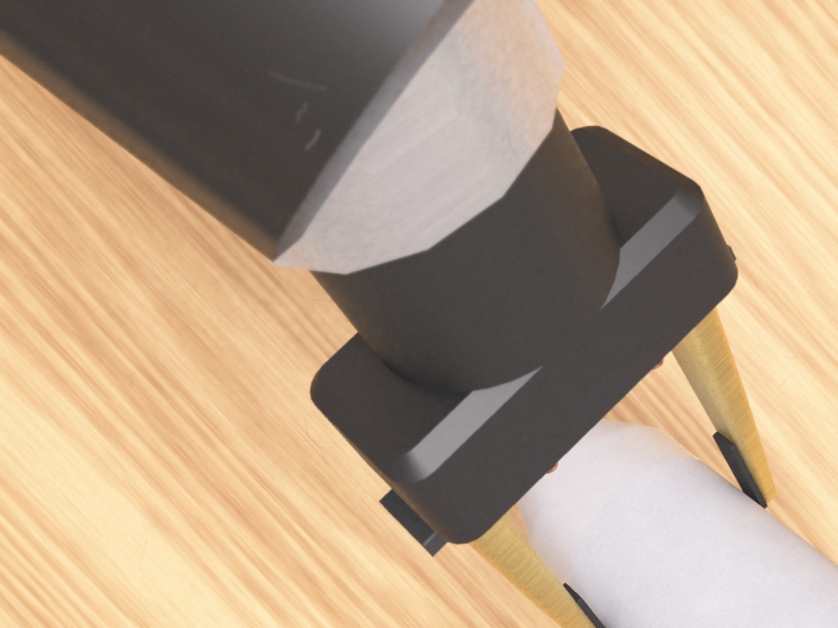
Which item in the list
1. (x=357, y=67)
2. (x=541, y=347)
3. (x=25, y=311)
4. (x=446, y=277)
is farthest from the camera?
(x=25, y=311)

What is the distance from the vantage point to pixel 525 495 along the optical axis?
452 mm

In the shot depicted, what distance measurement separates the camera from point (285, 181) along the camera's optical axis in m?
0.21

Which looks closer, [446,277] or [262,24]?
[262,24]

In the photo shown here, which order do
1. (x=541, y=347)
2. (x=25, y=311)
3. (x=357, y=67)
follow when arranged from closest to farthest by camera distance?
1. (x=357, y=67)
2. (x=541, y=347)
3. (x=25, y=311)

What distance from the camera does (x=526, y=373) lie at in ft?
1.01

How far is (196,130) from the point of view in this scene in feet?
0.71

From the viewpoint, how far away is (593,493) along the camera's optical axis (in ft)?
1.41

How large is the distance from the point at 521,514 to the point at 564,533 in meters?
0.03

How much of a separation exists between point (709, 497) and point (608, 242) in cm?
13.3

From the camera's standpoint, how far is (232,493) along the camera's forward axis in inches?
23.67

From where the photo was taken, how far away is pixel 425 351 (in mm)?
302

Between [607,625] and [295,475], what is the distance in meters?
0.20

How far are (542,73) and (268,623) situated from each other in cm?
38.2

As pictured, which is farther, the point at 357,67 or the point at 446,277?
the point at 446,277

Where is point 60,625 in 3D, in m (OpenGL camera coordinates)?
(-0.142, -0.123, -0.605)

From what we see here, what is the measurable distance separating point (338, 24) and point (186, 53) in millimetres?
22

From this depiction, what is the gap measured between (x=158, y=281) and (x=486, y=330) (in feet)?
1.06

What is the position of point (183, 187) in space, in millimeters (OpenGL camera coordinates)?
(-37, 20, -239)

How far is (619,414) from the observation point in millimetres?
599

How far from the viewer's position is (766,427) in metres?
0.60

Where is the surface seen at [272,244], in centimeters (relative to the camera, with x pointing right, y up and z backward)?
(-2.2, 1.1, -23.2)
